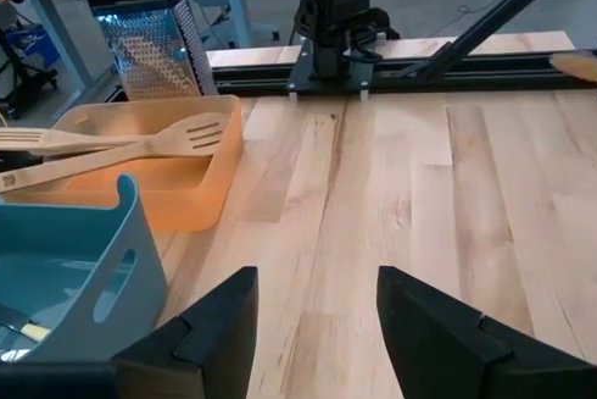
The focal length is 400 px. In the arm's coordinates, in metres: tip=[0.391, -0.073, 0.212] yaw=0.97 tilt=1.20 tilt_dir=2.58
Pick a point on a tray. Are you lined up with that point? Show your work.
Tray: pixel (189, 194)
Spot straight below the gripper: below the picture
Gap right in the picture ≈ -0.121 m
Gap up in the picture ≈ 0.242 m
Picture right, in the arm's axes = (cos(yaw), sin(yaw)) = (cos(0.97), sin(0.97)) = (0.565, 0.825)
Picture up, in the arm's axes = (-sin(yaw), cos(yaw)) = (-0.825, 0.565)
Move = gap right · picture right + gap up · picture up = -0.121 · (0.565, 0.825) + 0.242 · (-0.825, 0.565) = (-0.268, 0.037) m
Goal = tip + move = (0.391, -0.073) + (-0.268, 0.037) = (0.123, -0.036) m
Distance to move = √((-0.268)² + 0.037²) = 0.271 m
Lined up (within 0.02 m)? 0.271 ≥ 0.02, so no
